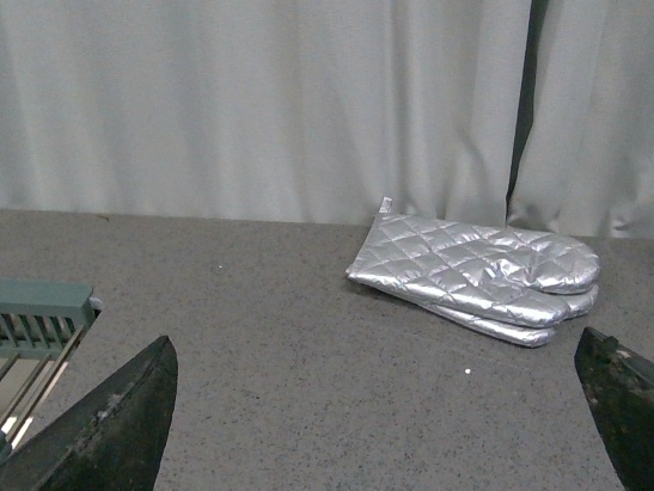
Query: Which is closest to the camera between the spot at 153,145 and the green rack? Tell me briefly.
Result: The green rack.
